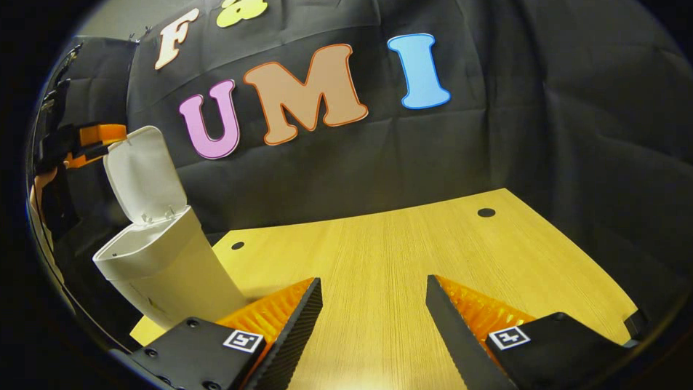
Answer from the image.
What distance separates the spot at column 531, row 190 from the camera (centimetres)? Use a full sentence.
Relative to the camera, the spot at column 531, row 190 sits at a depth of 74.9 centimetres.
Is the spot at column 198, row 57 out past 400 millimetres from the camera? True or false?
true
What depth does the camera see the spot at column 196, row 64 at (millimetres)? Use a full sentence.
From the viewpoint of this photo, the spot at column 196, row 64 is 673 millimetres away.
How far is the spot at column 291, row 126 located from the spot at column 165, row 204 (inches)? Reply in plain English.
Straight-line distance, the spot at column 291, row 126 to the spot at column 165, row 204: 19.9 inches.
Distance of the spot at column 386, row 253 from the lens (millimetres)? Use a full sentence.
The camera sees the spot at column 386, row 253 at a depth of 586 millimetres.
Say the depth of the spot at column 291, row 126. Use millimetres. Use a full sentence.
The distance from the camera to the spot at column 291, row 126 is 754 millimetres.
